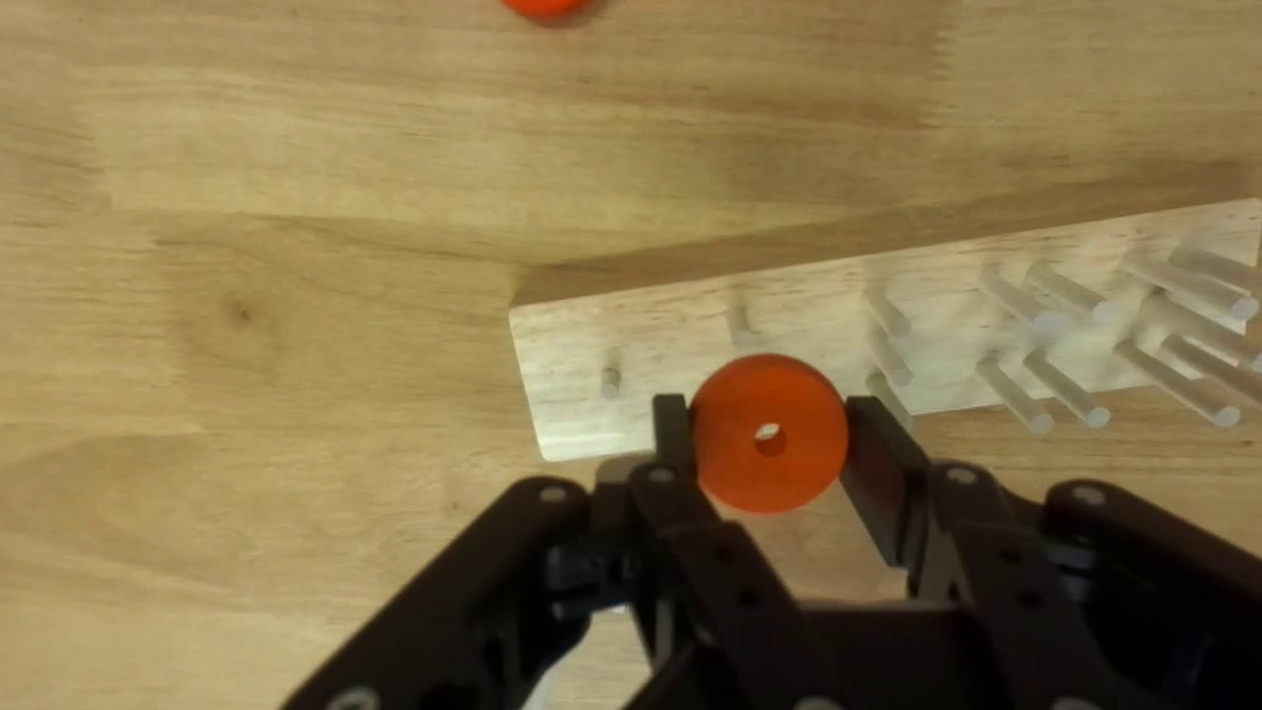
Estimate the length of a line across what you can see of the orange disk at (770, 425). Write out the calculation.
Actual span ≈ 3.5 cm
Edges: (767, 353), (774, 513)
Span in pixels = sqrt((774 - 767)^2 + (513 - 353)^2) = 160 px
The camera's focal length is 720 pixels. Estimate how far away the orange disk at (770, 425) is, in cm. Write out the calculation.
Depth = focal length * actual span / span in pixels = 720 * 3.5 / 160 = 15.8 cm
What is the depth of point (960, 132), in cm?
20.4
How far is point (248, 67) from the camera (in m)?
0.201
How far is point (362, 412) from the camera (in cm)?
24.1
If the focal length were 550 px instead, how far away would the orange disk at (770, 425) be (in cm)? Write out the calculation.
Depth = focal length * actual span / span in pixels = 550 * 3.5 / 160 = 12.0 cm
